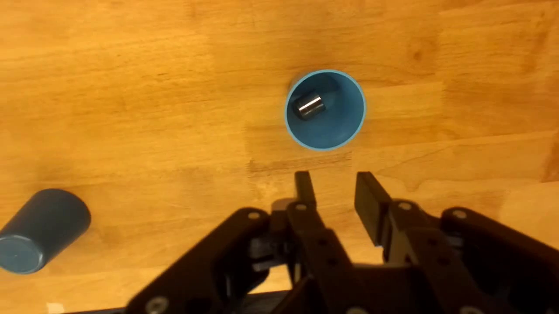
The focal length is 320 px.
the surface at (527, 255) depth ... 4 inches
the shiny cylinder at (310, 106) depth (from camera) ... 14 inches
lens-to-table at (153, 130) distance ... 15 inches
